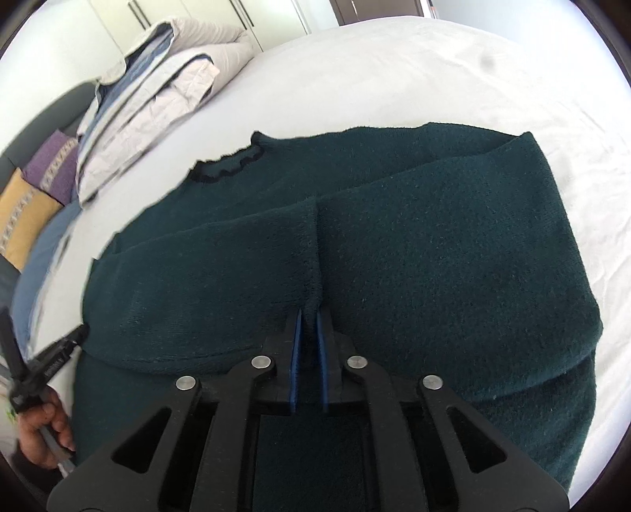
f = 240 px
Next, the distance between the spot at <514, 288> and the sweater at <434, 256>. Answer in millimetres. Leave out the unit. 44
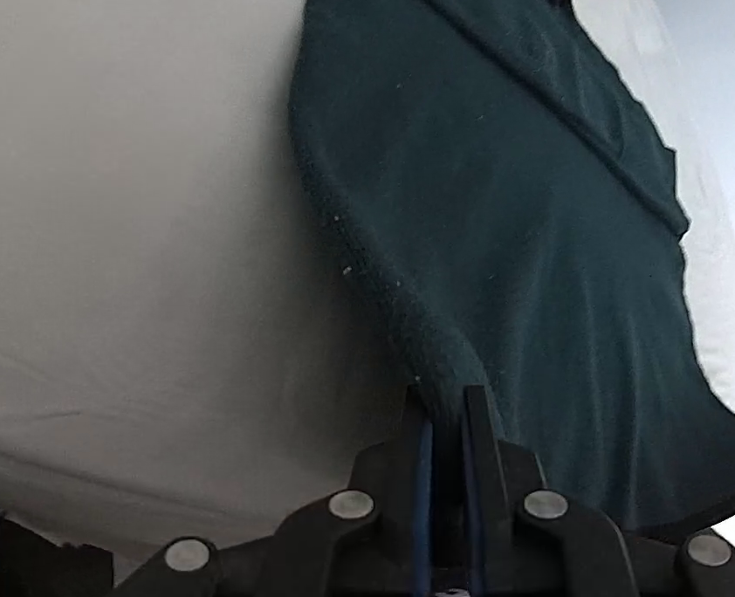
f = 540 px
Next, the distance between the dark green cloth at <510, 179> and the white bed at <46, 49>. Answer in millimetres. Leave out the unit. 254
